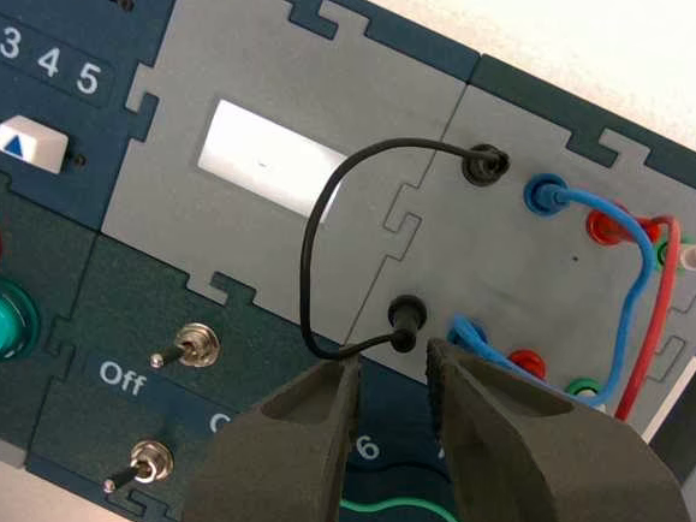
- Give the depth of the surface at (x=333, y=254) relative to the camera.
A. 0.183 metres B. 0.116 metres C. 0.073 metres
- A.
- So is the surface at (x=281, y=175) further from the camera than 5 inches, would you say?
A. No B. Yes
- B.
